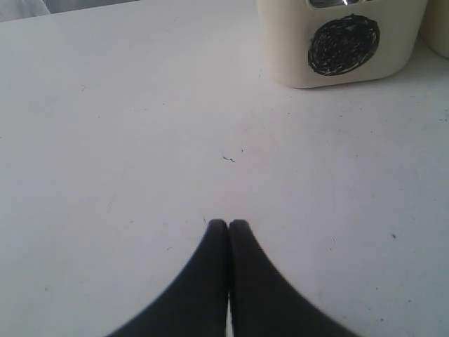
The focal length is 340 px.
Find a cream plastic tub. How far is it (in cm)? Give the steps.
Position in the image: (362, 41)
Edge pixels: (264, 43), (413, 43)
Apparent size = 413 − 264 = 149 px
Real size ≈ 14.4 cm
Depth = focal length × real size / apparent size = 340 × 14.4 / 149 = 32.9 cm
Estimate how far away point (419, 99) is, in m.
0.339
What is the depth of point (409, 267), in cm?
22.5
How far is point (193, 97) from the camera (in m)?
0.401
